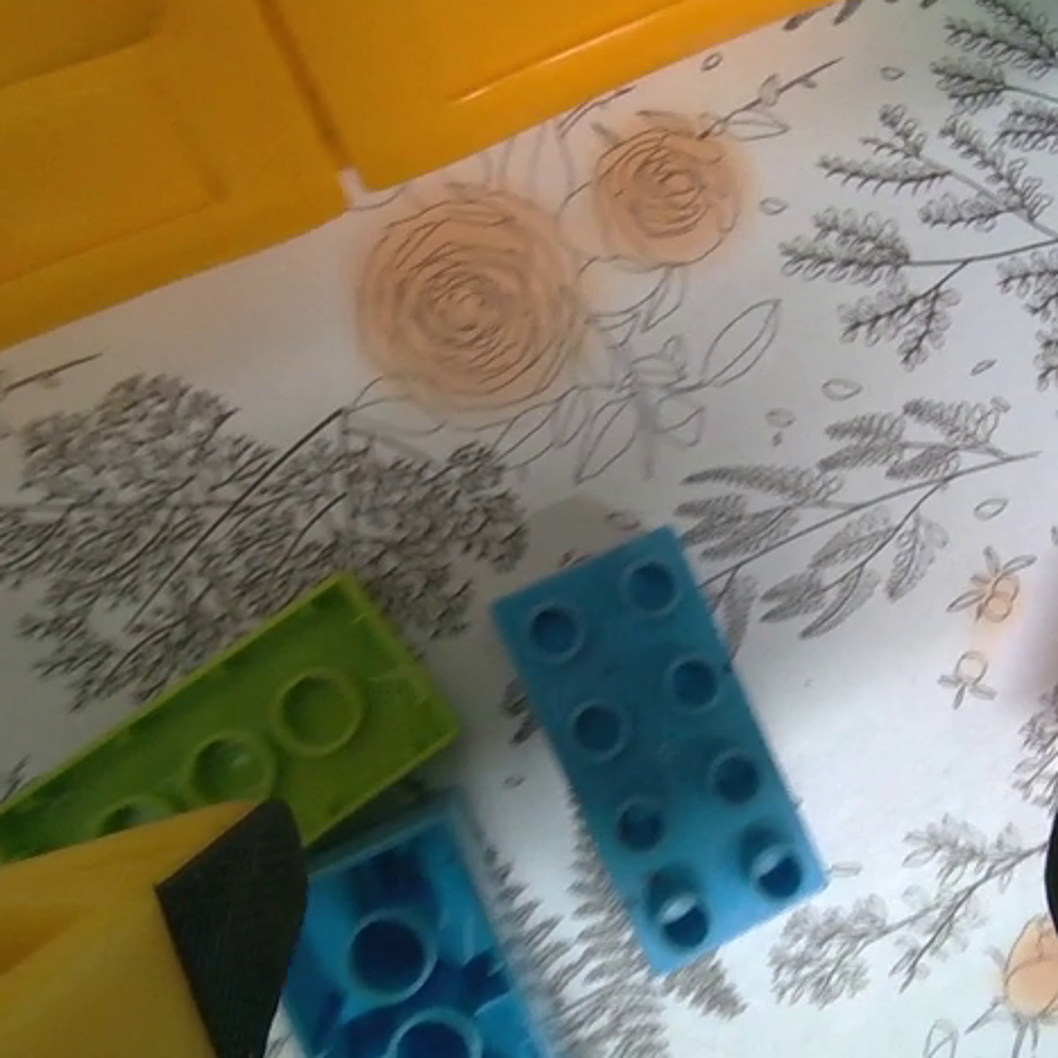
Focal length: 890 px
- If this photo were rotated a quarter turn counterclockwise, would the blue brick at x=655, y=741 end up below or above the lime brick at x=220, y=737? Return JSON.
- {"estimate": "above"}
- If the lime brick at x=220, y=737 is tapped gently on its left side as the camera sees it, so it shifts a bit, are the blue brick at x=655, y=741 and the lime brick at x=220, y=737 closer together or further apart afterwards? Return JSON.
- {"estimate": "closer together"}
